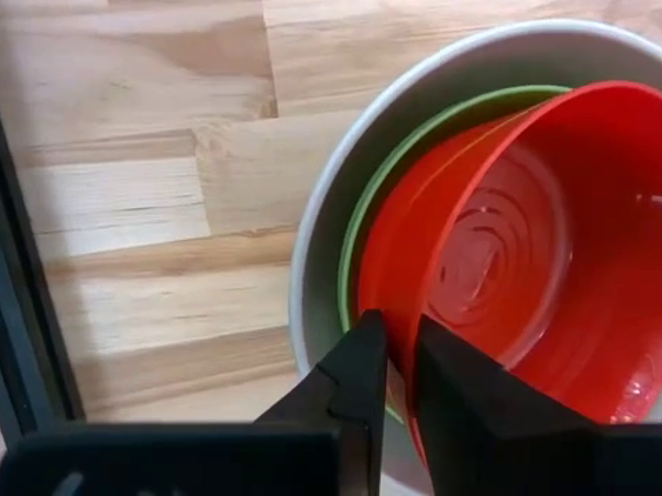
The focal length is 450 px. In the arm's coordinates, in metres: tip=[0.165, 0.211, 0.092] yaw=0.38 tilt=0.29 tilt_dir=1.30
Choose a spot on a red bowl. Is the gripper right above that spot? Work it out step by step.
Red bowl: at (559, 248)
Going straight down, the gripper lands at: (340, 268)
Error right in the image ≈ 0.068 m
Error up in the image ≈ 0.015 m
Image right, in the arm's axes = (cos(yaw), sin(yaw)) = (cos(0.38), sin(0.38)) = (0.929, 0.371)
Image up, in the arm's axes = (-sin(yaw), cos(yaw)) = (-0.371, 0.929)
Move = error right × image right + error up × image up = 0.068 × (0.929, 0.371) + 0.015 × (-0.371, 0.929) = (0.058, 0.039) m
Goal = tip + move = (0.165, 0.211) + (0.058, 0.039) = (0.223, 0.250) m
Length of the move = √(0.058² + 0.039²) = 0.070 m
Lined up (within 0.02 m)? 0.070 ≥ 0.02, so no
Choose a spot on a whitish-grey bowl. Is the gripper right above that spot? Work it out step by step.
Whitish-grey bowl: at (490, 62)
Going straight down, the gripper lands at: (340, 268)
Error right in the image ≈ 0.034 m
Error up in the image ≈ 0.072 m
Image right, in the arm's axes = (cos(yaw), sin(yaw)) = (cos(0.38), sin(0.38)) = (0.929, 0.371)
Image up, in the arm's axes = (-sin(yaw), cos(yaw)) = (-0.371, 0.929)
Move = error right × image right + error up × image up = 0.034 × (0.929, 0.371) + 0.072 × (-0.371, 0.929) = (0.005, 0.080) m
Goal = tip + move = (0.165, 0.211) + (0.005, 0.080) = (0.170, 0.291) m
Length of the move = √(0.005² + 0.080²) = 0.080 m
Lined up (within 0.02 m)? 0.080 ≥ 0.02, so no
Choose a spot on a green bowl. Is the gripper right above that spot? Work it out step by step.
Green bowl: at (353, 245)
Going straight down, the gripper lands at: (340, 268)
Error right in the image ≈ -0.007 m (measured in the arm's xy plane; from this camera angle, the point appears right of the landing spot)
Error up in the image ≈ 0.018 m
Image right, in the arm's axes = (cos(yaw), sin(yaw)) = (cos(0.38), sin(0.38)) = (0.929, 0.371)
Image up, in the arm's axes = (-sin(yaw), cos(yaw)) = (-0.371, 0.929)
Move = error right × image right + error up × image up = -0.007 × (0.929, 0.371) + 0.018 × (-0.371, 0.929) = (-0.013, 0.014) m
Goal = tip + move = (0.165, 0.211) + (-0.013, 0.014) = (0.152, 0.225) m
Length of the move = √((-0.013)² + 0.014²) = 0.019 m
Lined up (within 0.02 m)? 0.019 < 0.02, so yes
